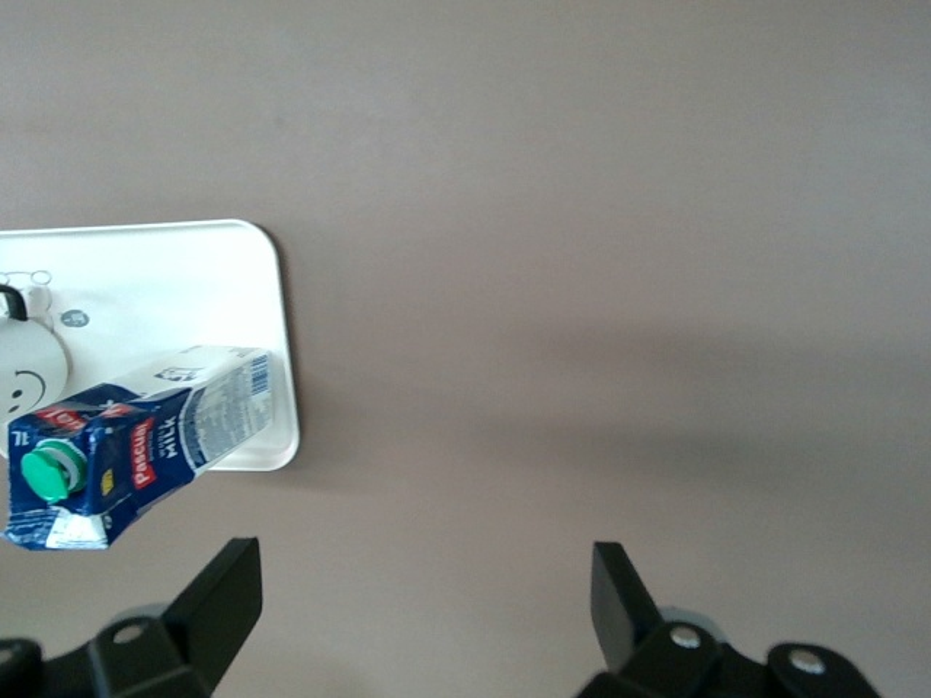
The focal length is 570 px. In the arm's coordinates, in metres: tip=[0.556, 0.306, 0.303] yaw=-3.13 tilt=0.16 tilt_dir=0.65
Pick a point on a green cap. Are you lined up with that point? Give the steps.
Green cap: at (56, 466)
Going straight down, the gripper lands at: (500, 344)
Offset right in the image ≈ -0.224 m
Offset up in the image ≈ -0.027 m
Image right, in the arm's axes = (cos(yaw), sin(yaw)) = (cos(-3.13), sin(-3.13)) = (-1.000, -0.012)
Image up, in the arm's axes = (-sin(yaw), cos(yaw)) = (0.012, -1.000)
Move = offset right × image right + offset up × image up = -0.224 × (-1.000, -0.012) + (-0.027) × (0.012, -1.000) = (0.224, 0.030) m
Goal = tip + move = (0.556, 0.306) + (0.224, 0.030) = (0.780, 0.336) m
Distance to move = √(0.224² + 0.030²) = 0.226 m
Lined up (within 0.02 m)? 0.226 ≥ 0.02, so no
